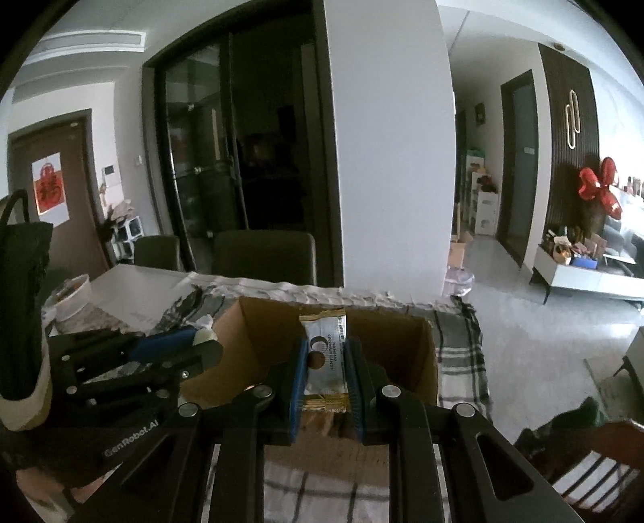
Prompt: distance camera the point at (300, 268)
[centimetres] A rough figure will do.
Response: roughly 66cm

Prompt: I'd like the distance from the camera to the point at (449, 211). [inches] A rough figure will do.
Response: roughly 44in

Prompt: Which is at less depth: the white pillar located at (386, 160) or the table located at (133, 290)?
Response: the table

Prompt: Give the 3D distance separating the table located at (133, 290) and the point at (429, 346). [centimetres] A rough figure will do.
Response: roughly 90cm

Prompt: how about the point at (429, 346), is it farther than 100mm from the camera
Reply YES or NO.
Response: YES

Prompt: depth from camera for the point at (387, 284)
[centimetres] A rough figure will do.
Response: roughly 141cm

